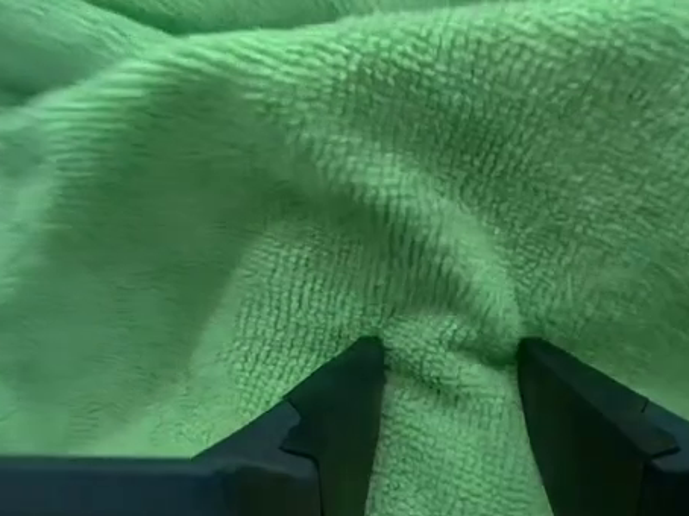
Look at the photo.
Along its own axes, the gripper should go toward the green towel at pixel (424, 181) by 8 millimeters left and 40 millimeters up.
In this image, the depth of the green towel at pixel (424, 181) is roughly 94 millimeters.
